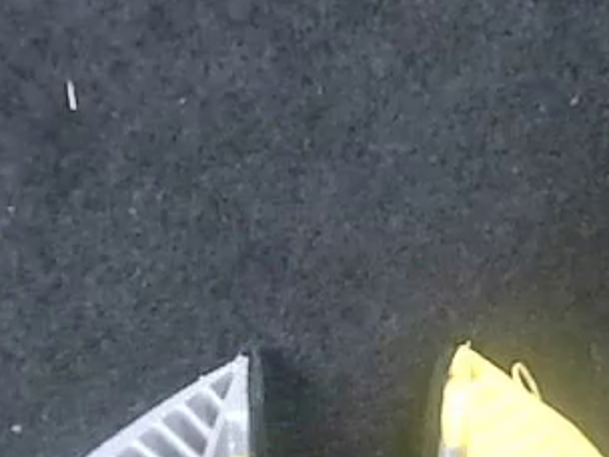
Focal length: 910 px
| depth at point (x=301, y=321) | 5.5 inches |
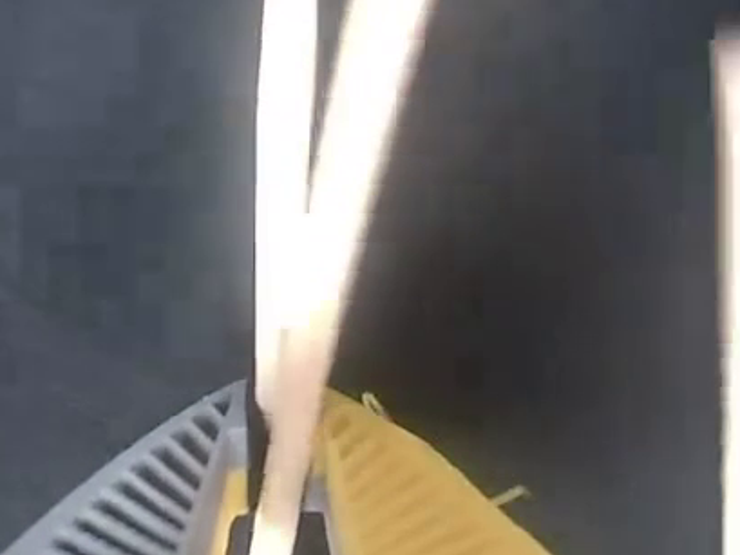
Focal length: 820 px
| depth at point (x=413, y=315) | 4.6 inches |
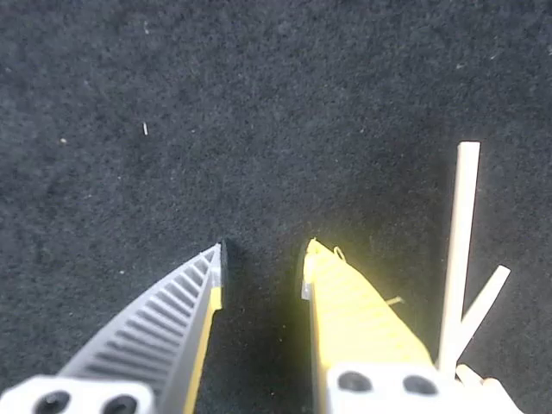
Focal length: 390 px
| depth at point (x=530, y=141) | 5.8 inches |
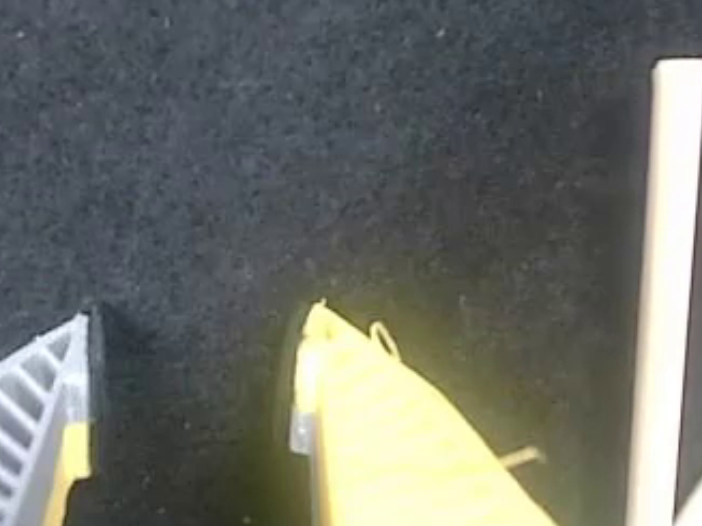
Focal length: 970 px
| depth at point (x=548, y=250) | 5.6 inches |
